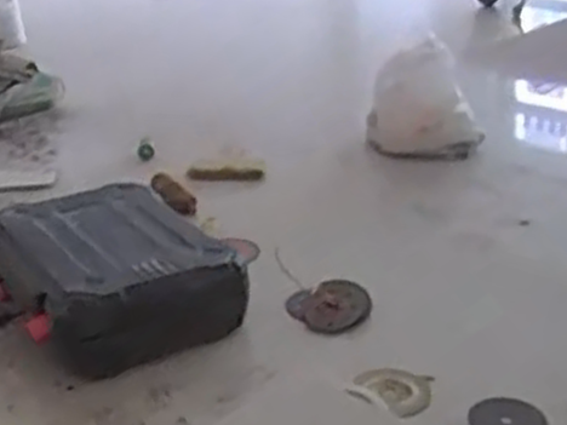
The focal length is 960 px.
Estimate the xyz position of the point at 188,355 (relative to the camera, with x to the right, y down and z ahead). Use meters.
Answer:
(-0.132, 0.196, 1.338)

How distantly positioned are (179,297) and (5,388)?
27.8cm

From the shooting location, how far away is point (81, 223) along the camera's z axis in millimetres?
1564

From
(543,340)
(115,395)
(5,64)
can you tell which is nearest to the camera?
(115,395)

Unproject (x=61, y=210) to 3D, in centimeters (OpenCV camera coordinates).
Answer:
(-37.5, -0.4, 160.6)

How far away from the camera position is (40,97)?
2.38m

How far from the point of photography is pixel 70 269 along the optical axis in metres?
1.40

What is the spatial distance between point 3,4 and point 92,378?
179.5 centimetres

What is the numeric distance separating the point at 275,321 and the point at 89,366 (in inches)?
12.38

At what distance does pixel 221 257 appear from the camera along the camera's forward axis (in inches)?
57.24

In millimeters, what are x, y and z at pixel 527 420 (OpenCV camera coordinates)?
(305, 260, 1258)

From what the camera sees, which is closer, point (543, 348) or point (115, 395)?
point (115, 395)

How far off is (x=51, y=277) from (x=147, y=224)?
0.22 m

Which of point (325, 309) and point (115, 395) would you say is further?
point (325, 309)

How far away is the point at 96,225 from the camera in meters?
1.56

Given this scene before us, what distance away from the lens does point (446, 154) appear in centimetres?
205.3

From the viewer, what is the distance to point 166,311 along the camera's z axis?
1.36 m

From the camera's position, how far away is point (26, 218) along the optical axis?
154.3 centimetres

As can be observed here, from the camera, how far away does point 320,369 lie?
1424 mm

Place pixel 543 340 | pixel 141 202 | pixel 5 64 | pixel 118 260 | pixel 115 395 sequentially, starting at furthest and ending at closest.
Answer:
pixel 5 64 → pixel 543 340 → pixel 141 202 → pixel 118 260 → pixel 115 395

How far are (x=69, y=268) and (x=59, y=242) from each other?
92mm

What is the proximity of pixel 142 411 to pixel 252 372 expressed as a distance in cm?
16.1
